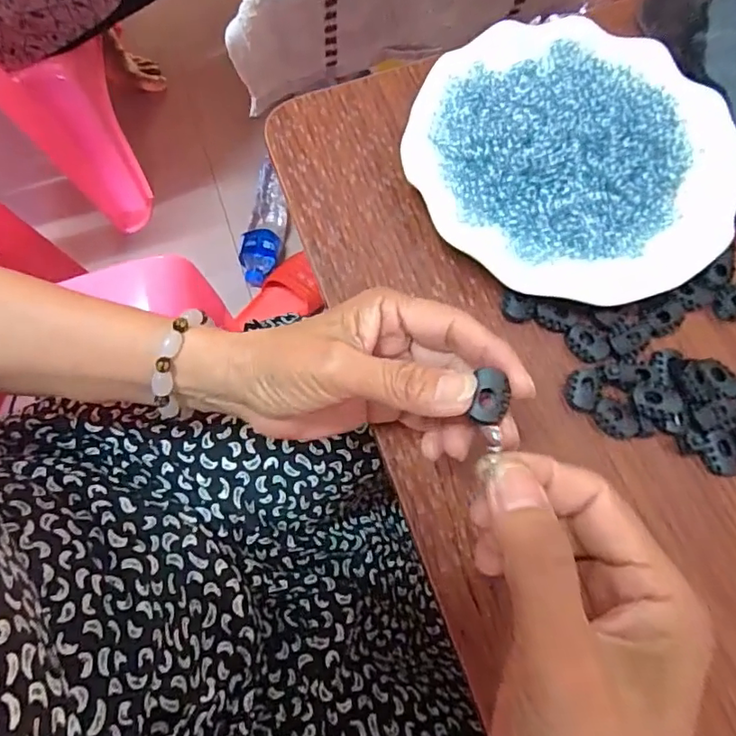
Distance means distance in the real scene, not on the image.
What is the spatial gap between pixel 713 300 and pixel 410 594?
0.352m

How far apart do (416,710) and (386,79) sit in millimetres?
437

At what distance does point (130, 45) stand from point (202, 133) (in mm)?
189

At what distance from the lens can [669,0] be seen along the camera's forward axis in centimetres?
33.7

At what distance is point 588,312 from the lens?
319 millimetres

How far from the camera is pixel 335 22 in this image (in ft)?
1.456

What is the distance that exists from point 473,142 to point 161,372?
21.2 cm

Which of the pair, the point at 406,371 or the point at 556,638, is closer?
the point at 556,638

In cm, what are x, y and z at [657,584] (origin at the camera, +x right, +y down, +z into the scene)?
(9.1, 6.5, 20.8)

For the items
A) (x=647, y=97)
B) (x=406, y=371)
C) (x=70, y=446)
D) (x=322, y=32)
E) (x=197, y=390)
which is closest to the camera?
(x=406, y=371)

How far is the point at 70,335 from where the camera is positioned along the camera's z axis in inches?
11.04

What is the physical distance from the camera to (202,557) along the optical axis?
0.376 metres

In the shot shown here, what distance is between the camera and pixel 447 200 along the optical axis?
0.315 metres

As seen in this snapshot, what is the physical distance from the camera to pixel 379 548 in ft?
1.687

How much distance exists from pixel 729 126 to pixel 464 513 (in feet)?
0.883

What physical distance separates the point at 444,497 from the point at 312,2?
39.3 centimetres

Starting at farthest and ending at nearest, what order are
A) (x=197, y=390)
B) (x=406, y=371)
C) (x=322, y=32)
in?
(x=322, y=32)
(x=197, y=390)
(x=406, y=371)

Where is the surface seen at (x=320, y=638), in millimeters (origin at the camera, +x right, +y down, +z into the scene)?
(-39, 185, 437)

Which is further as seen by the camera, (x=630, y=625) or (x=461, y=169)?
(x=461, y=169)

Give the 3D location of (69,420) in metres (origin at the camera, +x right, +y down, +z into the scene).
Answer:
(-0.219, 0.035, 0.392)

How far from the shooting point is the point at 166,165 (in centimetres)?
96.0

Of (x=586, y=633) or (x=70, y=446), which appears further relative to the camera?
(x=70, y=446)

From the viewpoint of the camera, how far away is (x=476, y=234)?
1.037ft
